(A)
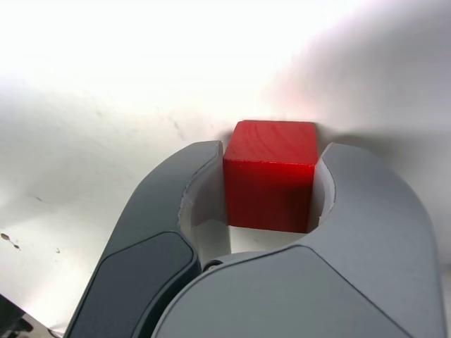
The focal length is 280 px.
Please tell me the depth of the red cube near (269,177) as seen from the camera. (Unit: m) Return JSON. {"answer_m": 0.113}
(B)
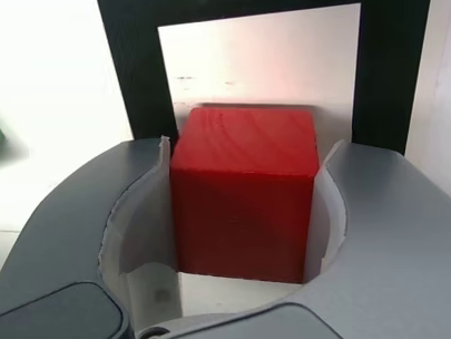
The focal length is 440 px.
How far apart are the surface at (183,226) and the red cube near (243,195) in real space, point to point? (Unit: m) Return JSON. {"answer_m": 0.020}
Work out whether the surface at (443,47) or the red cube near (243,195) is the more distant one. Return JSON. {"answer": "surface at (443,47)"}
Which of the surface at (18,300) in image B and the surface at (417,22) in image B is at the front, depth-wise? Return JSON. {"answer": "surface at (18,300) in image B"}
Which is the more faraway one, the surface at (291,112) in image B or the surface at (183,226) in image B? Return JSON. {"answer": "surface at (291,112) in image B"}
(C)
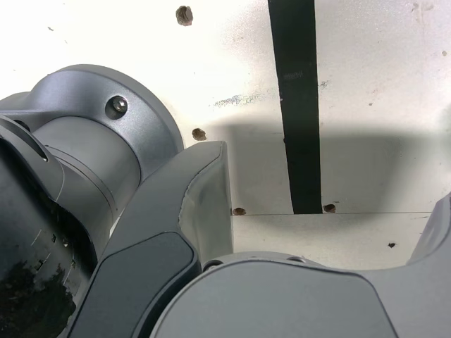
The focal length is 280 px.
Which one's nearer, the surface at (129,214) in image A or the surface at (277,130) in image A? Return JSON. {"answer": "surface at (129,214) in image A"}
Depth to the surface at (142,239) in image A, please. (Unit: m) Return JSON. {"answer_m": 0.074}
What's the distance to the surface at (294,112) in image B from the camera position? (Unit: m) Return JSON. {"answer_m": 0.142}
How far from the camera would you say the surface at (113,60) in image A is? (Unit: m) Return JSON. {"answer_m": 0.153}
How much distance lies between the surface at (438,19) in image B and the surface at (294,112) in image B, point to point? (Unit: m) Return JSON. {"answer_m": 0.047}
